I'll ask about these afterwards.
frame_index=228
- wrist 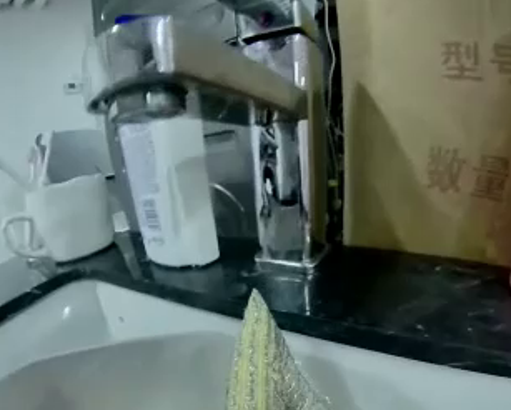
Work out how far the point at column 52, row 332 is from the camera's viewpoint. About 19.5 cm
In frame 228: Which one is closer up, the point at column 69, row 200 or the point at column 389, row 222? The point at column 389, row 222
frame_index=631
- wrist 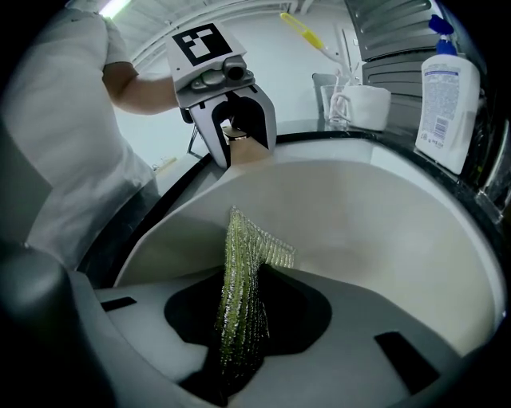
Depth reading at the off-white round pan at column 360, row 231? About 11.6 cm
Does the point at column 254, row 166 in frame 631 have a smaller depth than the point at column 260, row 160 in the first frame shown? Yes
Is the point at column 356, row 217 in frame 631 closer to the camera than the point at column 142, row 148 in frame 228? Yes
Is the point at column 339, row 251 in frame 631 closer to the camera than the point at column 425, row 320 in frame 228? No
